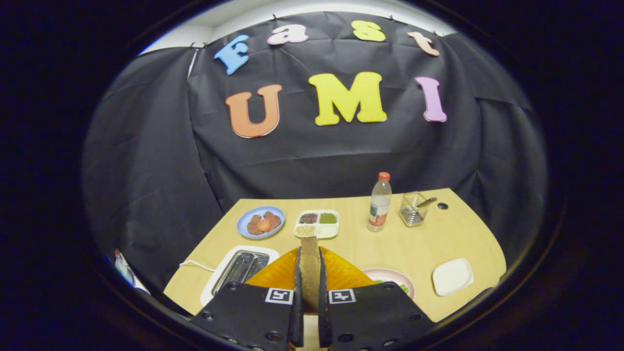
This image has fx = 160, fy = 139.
Query: i need the depth for the spot at x=393, y=221
Use cm.
Result: 50.5 centimetres
Query: i need the depth for the spot at x=288, y=75
Use cm.
Result: 61.3 centimetres
Query: i need the depth for the spot at x=226, y=151
Use cm.
Result: 75.3 centimetres
Query: i need the depth for the spot at x=435, y=153
Use cm.
Result: 69.3 centimetres
